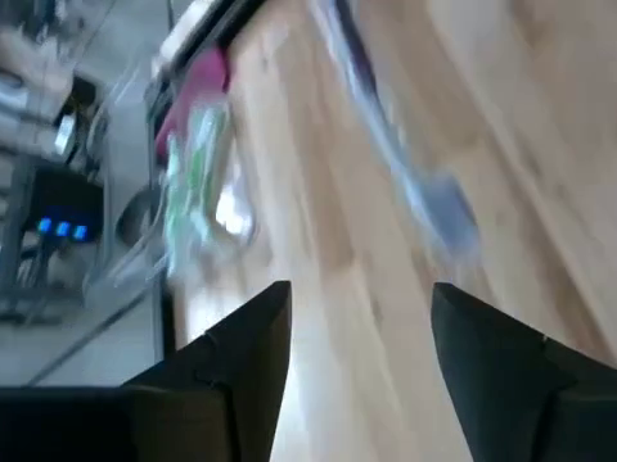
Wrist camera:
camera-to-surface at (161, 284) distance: 20.3 inches
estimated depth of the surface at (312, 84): 16.4 inches
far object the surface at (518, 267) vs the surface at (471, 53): the surface at (471, 53)
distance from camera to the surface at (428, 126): 12.0 inches
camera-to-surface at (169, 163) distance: 22.2 inches
